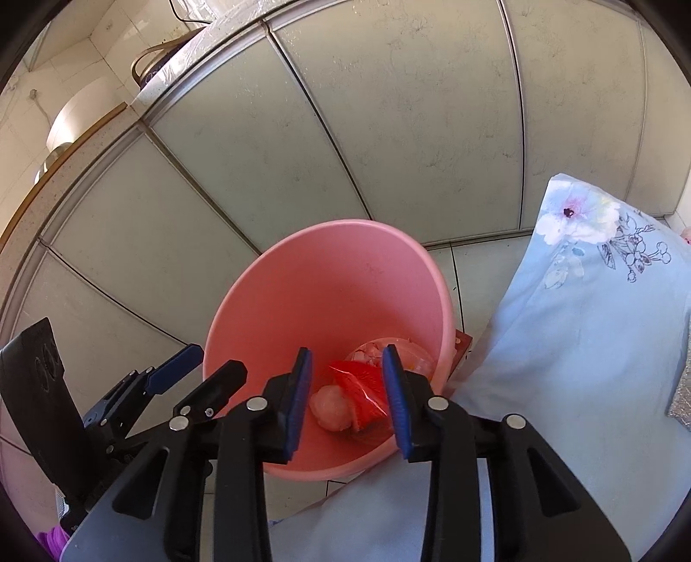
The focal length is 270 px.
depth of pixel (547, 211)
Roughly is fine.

0.17 metres

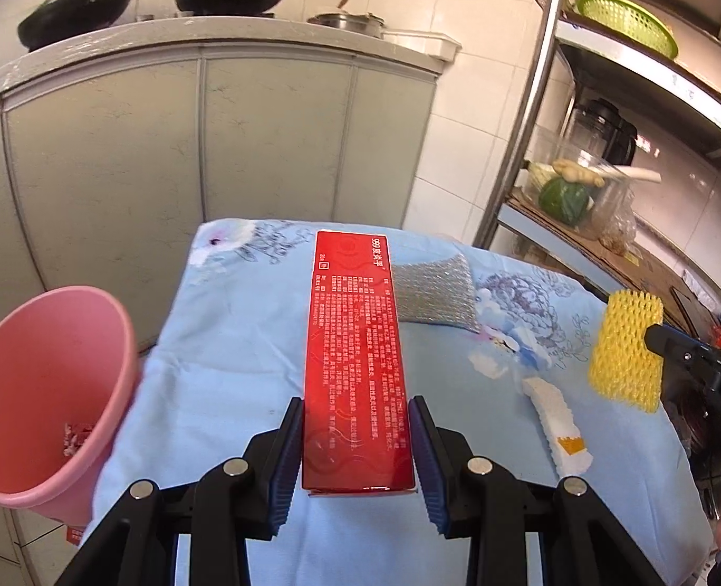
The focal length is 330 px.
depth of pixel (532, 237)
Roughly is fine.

0.54 metres

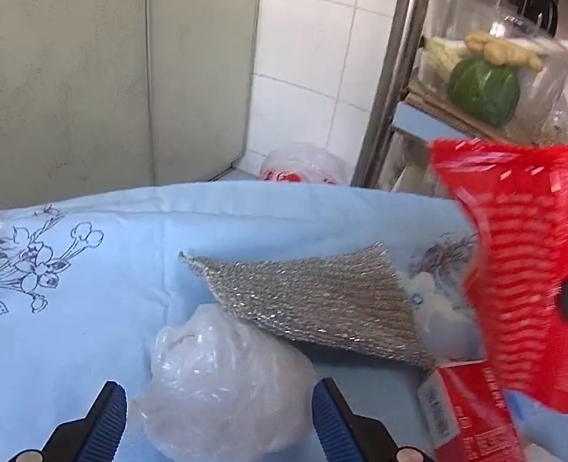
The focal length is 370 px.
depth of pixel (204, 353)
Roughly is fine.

0.11 metres

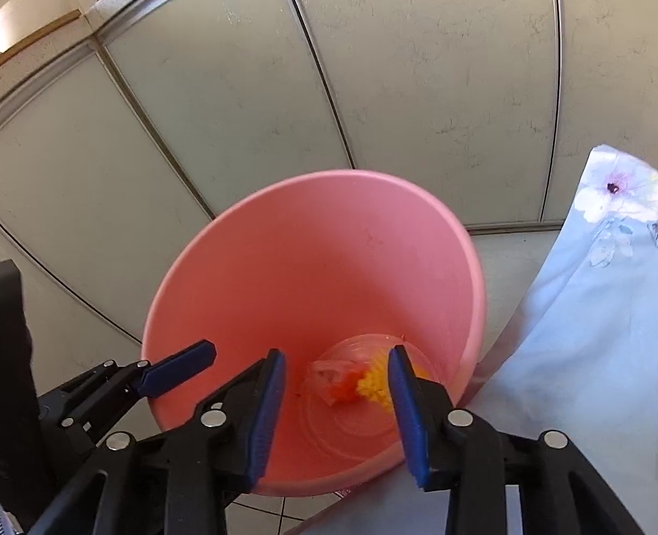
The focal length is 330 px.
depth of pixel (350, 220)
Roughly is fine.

0.28 metres

